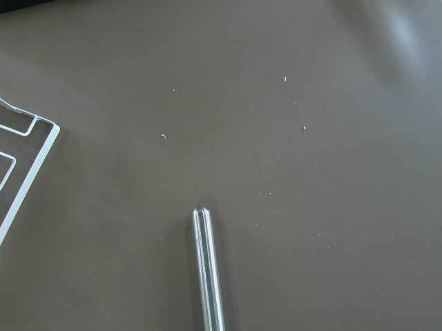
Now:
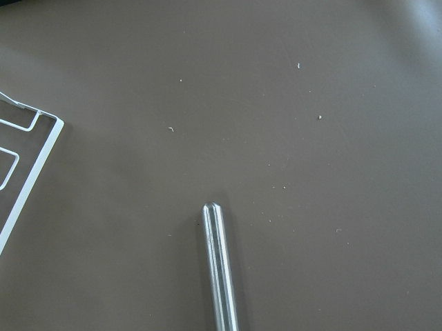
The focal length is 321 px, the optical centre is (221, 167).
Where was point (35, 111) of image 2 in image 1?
[32, 116]
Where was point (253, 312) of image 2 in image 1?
[239, 311]
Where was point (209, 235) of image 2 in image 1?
[198, 238]
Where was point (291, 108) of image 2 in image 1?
[278, 119]
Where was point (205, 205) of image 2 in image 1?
[195, 210]
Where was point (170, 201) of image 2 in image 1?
[162, 205]
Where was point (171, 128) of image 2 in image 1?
[164, 135]
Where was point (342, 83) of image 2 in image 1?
[325, 97]
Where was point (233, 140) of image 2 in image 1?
[223, 148]
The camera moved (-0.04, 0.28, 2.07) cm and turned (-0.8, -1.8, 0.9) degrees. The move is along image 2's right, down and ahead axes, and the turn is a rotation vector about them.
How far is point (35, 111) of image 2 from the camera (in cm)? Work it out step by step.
In image 1: (32, 116)
Lens distortion: small
Without the rotation = (32, 116) rotated by (0.8, 1.8, -0.9) degrees = (44, 115)
Shift in x = 44 - 35 = 9 px, too small to triangulate
Depth by eye ≈ 38.0 cm
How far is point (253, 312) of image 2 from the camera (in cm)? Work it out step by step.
In image 1: (239, 311)
Lens distortion: small
Without the rotation = (239, 311) rotated by (0.8, 1.8, -0.9) degrees = (251, 306)
Shift in y = 306 - 312 = -6 px, too small to triangulate
Depth by eye ≈ 33.6 cm
